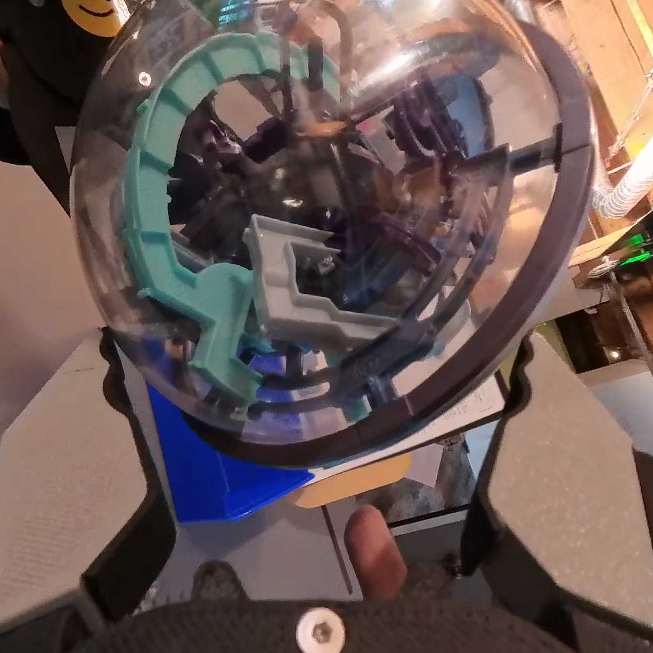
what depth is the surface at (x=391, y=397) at I'd say 0.09m.
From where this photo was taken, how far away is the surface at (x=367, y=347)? Maybe 0.10m.
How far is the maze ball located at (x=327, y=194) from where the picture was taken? Depth: 0.10m.
